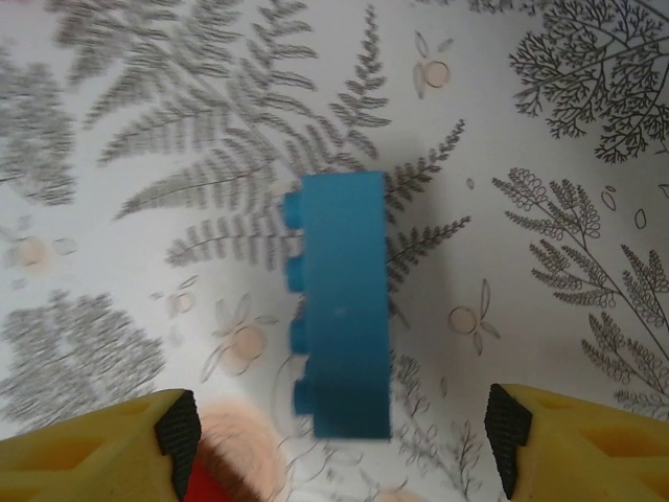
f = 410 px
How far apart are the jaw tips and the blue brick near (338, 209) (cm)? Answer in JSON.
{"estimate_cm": 4.5}
